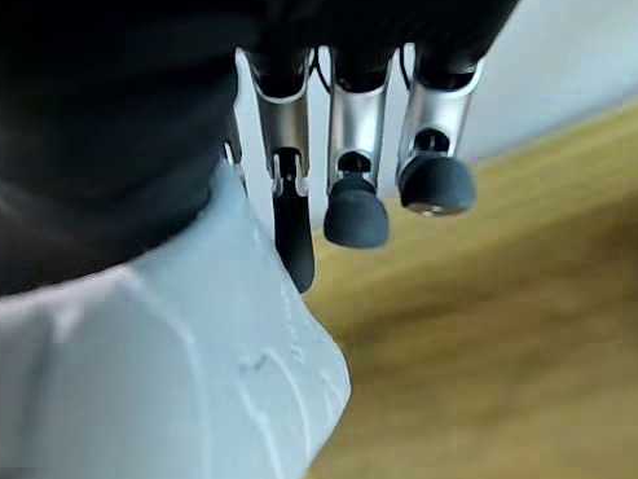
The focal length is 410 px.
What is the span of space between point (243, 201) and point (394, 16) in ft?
0.13

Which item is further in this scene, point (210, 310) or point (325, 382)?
point (325, 382)

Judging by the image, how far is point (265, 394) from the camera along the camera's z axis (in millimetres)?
74

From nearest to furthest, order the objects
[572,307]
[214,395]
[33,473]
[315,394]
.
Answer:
[33,473] → [214,395] → [315,394] → [572,307]

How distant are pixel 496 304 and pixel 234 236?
0.640 ft

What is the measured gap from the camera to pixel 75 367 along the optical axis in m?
0.05

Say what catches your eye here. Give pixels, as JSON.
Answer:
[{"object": "pale slipper", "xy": [136, 421]}]

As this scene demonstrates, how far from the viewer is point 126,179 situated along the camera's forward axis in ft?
0.17

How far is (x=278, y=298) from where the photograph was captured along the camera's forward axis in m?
0.09

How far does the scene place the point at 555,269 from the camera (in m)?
0.23

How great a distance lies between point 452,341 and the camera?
0.21m

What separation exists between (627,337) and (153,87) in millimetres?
203

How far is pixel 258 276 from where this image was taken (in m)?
0.08

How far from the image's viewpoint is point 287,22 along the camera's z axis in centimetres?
6.2

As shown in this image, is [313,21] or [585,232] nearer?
[313,21]

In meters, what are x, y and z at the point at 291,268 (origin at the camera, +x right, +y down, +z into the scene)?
(-0.008, 0.009, 0.120)

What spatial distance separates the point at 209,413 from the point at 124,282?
0.02 metres

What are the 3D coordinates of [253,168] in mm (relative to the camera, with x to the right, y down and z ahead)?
(-41, -44, 251)
